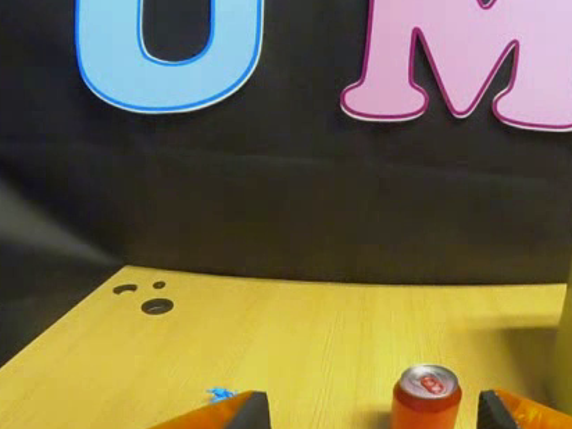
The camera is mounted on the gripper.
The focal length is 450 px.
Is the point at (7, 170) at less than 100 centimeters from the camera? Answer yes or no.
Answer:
Yes.
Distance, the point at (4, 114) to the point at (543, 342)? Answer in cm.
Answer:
97.4 centimeters.
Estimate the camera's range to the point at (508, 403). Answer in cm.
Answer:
12.7 centimeters.
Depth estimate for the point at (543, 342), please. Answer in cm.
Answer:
53.4 centimeters.
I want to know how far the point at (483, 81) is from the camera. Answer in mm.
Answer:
536 millimeters.
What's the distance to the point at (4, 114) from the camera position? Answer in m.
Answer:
0.665 meters.
